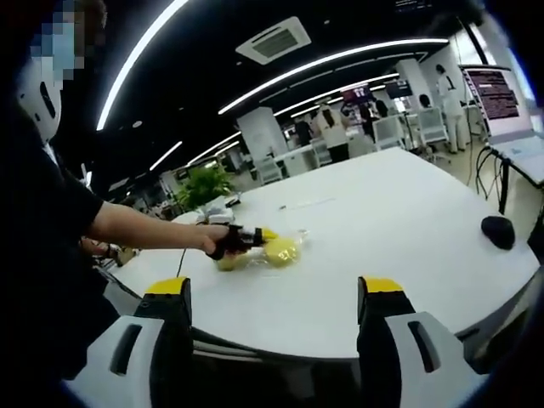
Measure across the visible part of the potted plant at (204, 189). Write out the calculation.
Physical size ≈ 20.2 cm
Edges: (194, 168), (210, 201)
Size in the image = √((210 − 194)² + (201 − 168)²) = 37 px
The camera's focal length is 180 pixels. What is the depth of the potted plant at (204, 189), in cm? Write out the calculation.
Distance from the camera = focal length × physical size ÷ size in the image = 180 × 20.2 ÷ 37 = 98.3 cm
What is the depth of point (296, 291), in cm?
31.5
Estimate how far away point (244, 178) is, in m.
5.61
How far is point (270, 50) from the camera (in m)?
2.01
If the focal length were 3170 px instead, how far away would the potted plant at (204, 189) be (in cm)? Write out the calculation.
Distance from the camera = focal length × physical size ÷ size in the image = 3170 × 20.2 ÷ 37 = 1730.6 cm
